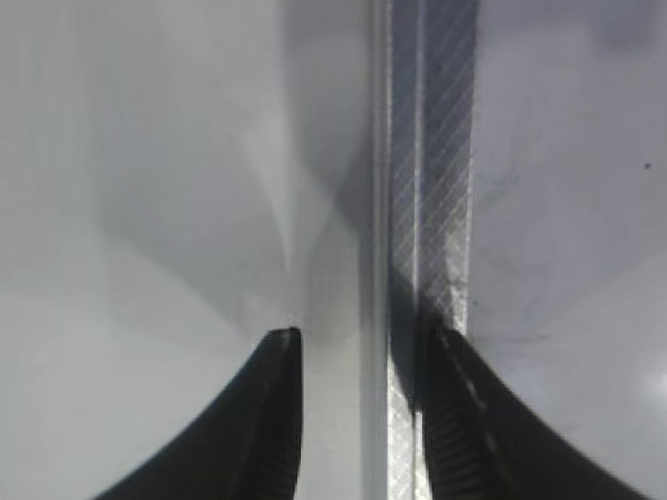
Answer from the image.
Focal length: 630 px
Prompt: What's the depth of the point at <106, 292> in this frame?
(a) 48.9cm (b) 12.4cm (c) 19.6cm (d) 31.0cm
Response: (b)

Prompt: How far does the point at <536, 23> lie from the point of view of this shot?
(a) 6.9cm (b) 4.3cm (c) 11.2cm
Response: (c)

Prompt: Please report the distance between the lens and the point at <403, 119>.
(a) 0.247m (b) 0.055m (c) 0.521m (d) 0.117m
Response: (d)

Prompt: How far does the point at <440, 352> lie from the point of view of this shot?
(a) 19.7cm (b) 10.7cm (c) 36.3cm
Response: (b)

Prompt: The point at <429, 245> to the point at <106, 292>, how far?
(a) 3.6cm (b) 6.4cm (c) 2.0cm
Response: (b)

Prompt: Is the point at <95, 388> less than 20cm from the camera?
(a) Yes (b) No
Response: (a)

